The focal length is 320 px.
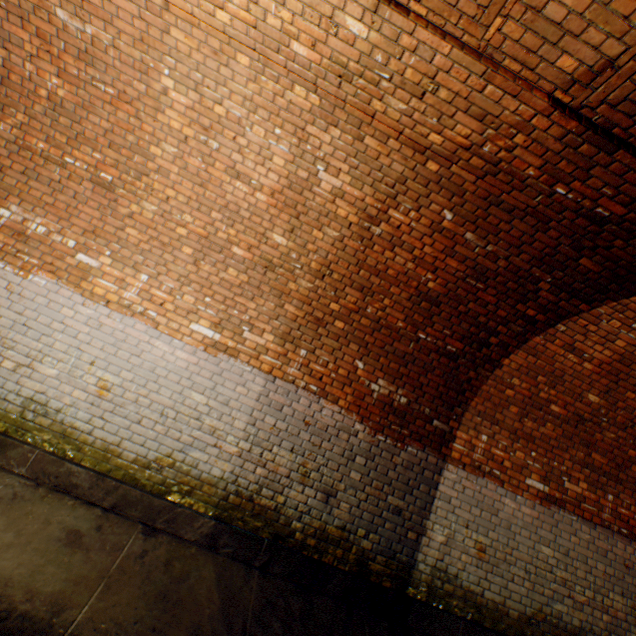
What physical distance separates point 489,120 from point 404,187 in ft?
3.42

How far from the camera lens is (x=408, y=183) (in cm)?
360

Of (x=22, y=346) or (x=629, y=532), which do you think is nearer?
(x=22, y=346)

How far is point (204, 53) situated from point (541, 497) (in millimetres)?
6829

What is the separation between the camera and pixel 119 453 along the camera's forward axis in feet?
11.3

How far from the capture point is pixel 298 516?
3.69 metres

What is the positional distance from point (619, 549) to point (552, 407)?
217 centimetres

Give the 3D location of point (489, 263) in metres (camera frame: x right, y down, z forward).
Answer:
(2.13, -0.68, 3.97)

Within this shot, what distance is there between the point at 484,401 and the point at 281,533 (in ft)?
10.5

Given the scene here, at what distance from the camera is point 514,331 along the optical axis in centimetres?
438

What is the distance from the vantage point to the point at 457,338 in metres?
4.43

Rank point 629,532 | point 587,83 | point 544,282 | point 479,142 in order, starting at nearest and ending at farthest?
point 587,83 < point 479,142 < point 544,282 < point 629,532

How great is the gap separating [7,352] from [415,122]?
4.83m

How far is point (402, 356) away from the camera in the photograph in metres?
4.41

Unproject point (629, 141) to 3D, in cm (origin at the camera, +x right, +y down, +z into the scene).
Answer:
(250, -142, 258)

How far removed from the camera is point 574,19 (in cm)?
212

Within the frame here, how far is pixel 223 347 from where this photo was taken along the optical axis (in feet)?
13.1

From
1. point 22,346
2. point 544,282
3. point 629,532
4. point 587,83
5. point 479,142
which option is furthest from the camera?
point 629,532

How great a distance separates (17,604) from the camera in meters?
2.11

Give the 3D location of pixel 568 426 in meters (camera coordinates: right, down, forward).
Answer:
(3.68, 1.60, 4.69)

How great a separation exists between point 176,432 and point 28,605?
165cm

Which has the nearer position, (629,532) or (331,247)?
(331,247)
